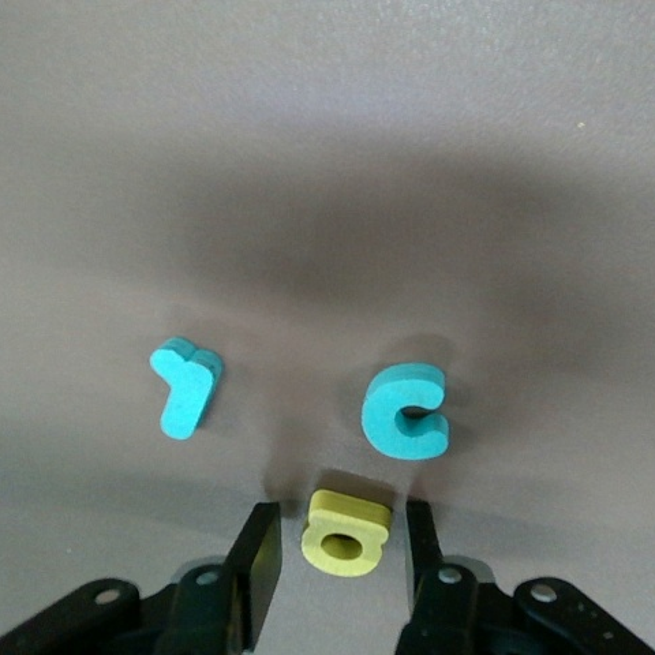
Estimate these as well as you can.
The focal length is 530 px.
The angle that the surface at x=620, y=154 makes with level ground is 0°.
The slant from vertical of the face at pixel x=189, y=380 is 87°.
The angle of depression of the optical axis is 64°.
